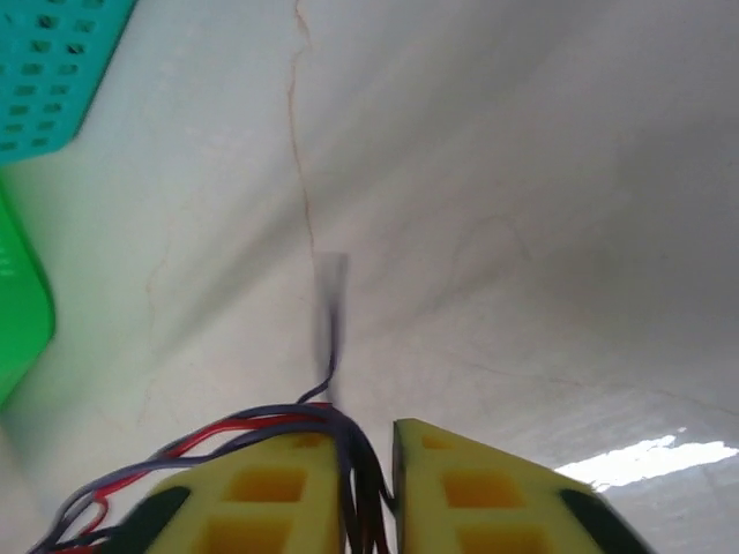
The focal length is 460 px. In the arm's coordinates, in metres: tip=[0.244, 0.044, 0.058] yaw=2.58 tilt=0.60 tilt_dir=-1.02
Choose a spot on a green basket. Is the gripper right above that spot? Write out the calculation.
Green basket: at (27, 311)
Where the gripper would land: (458, 363)
Gap right in the picture ≈ -0.248 m
Gap up in the picture ≈ -0.021 m (measured parallel to the ground, though from here the point appears above the landing spot)
Picture right, in the arm's axes = (cos(yaw), sin(yaw)) = (cos(2.58), sin(2.58)) = (-0.846, 0.533)
Picture up, in the arm's axes = (-sin(yaw), cos(yaw)) = (-0.533, -0.846)
Move = gap right · picture right + gap up · picture up = -0.248 · (-0.846, 0.533) + (-0.021) · (-0.533, -0.846) = (0.221, -0.114) m
New position = tip + move = (0.244, 0.044) + (0.221, -0.114) = (0.465, -0.070) m
Length of the move = √(0.221² + (-0.114)²) = 0.249 m
Lined up (within 0.02 m)? 0.249 ≥ 0.02, so no
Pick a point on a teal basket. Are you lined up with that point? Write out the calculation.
Teal basket: at (58, 43)
Where the gripper would land: (458, 363)
Gap right in the picture ≈ -0.148 m
Gap up in the picture ≈ 0.100 m
Picture right, in the arm's axes = (cos(yaw), sin(yaw)) = (cos(2.58), sin(2.58)) = (-0.846, 0.533)
Picture up, in the arm's axes = (-sin(yaw), cos(yaw)) = (-0.533, -0.846)
Move = gap right · picture right + gap up · picture up = -0.148 · (-0.846, 0.533) + 0.100 · (-0.533, -0.846) = (0.072, -0.163) m
New position = tip + move = (0.244, 0.044) + (0.072, -0.163) = (0.316, -0.119) m
Length of the move = √(0.072² + (-0.163)²) = 0.178 m
Lined up (within 0.02 m)? 0.178 ≥ 0.02, so no
